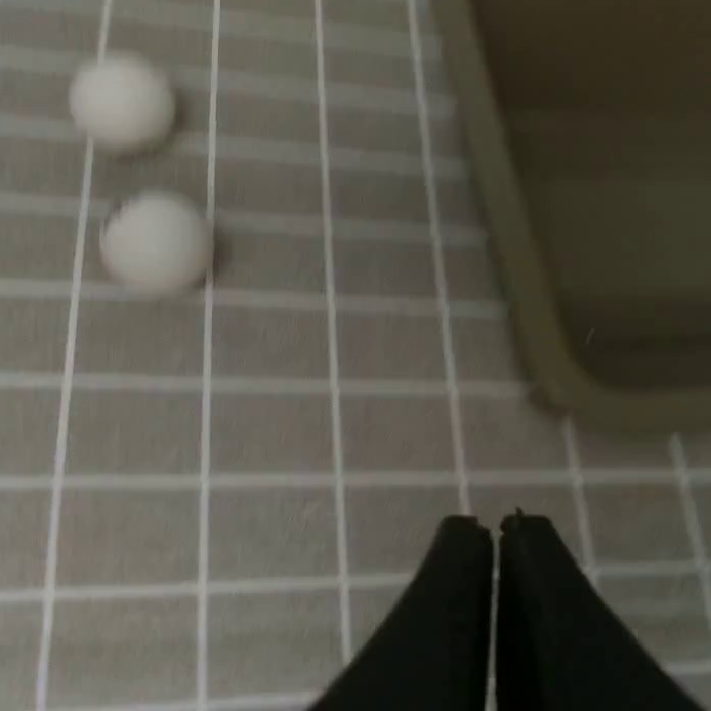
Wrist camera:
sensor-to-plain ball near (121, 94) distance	403 mm
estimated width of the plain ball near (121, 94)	44 mm
